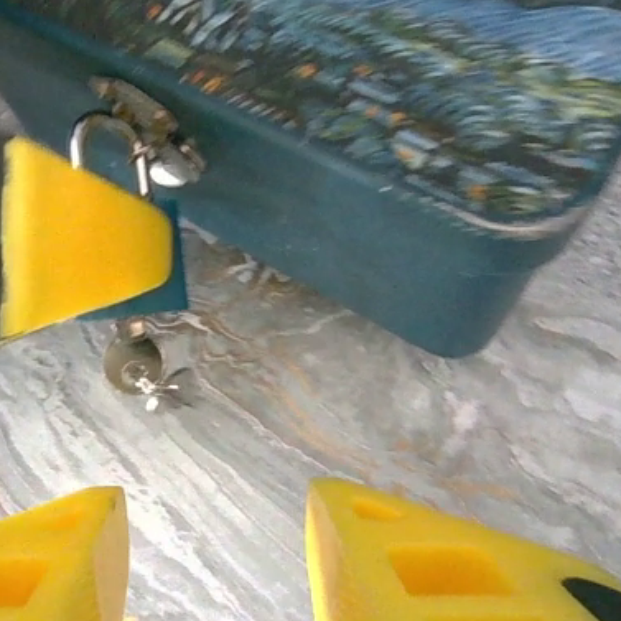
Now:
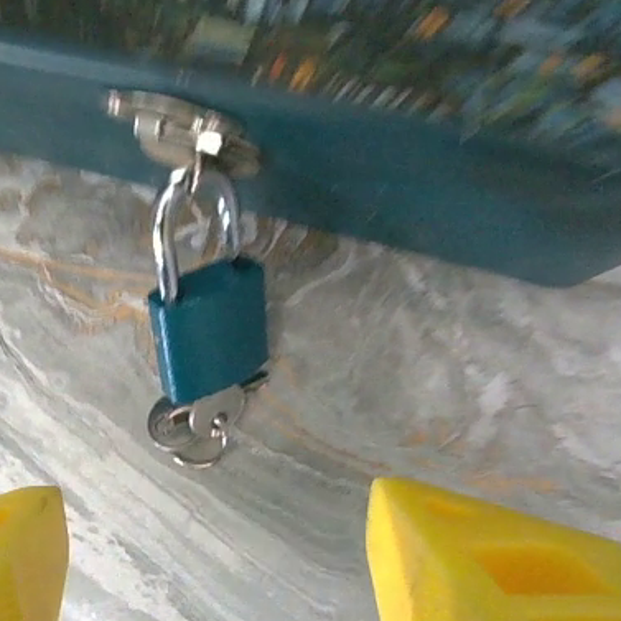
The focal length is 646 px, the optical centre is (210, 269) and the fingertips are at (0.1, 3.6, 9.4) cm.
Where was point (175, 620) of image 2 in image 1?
[198, 568]
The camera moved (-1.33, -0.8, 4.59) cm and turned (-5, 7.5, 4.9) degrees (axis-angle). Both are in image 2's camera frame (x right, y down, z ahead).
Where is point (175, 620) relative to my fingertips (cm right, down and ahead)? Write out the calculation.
Same point in image 1: (198, 568)
Lens distortion: small
With the camera's turn undone = (198, 568) rotated by (5, -7.5, -4.9) degrees = (137, 508)
Parallax in y = 508 - 620 = -112 px
Pixels from centre = 508 - 269 = 239 px
Depth = (focal length * move down - pixels from centre * move ahead) / parallax = (646 * (-0.8) - 239 * 4.59) / (-112) = (-516.8 - 1097.01) / (-112) = -1613.81 / (-112) = 14.4 cm
Right of the camera = (x - centre x) * depth / focal length = (175 - 210) * 14.4 / 646 = -0.8 cm
Down from the camera = (y - centre y) * depth / focal length = (620 - 269) * 14.4 / 646 = 7.8 cm
From the fingertips = (right, down, depth) - fingertips = (-0.8, 7.8, 14.4) - (0.1, 3.6, 9.4) = (-0.9, 4.2, 5.0) cm
Would the fingertips close on that exact spot? no
